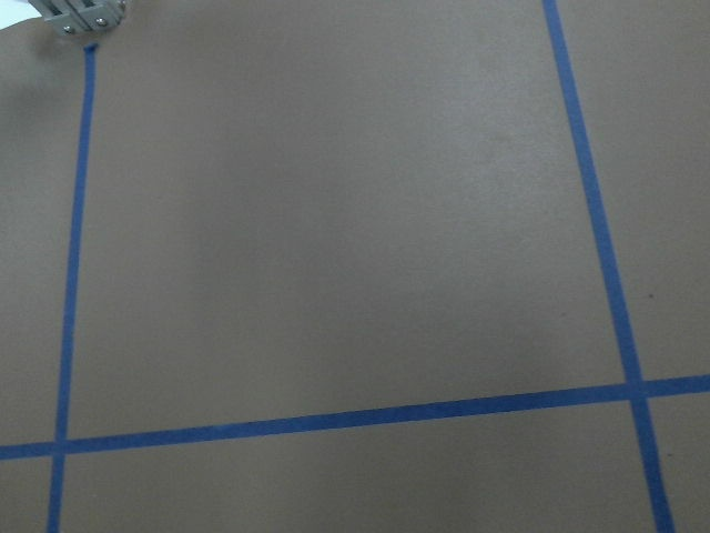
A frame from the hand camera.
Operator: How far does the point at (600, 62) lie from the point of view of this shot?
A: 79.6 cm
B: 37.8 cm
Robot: B
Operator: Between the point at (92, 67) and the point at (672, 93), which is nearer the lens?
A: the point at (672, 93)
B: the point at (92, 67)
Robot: A
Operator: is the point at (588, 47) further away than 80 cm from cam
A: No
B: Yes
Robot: A
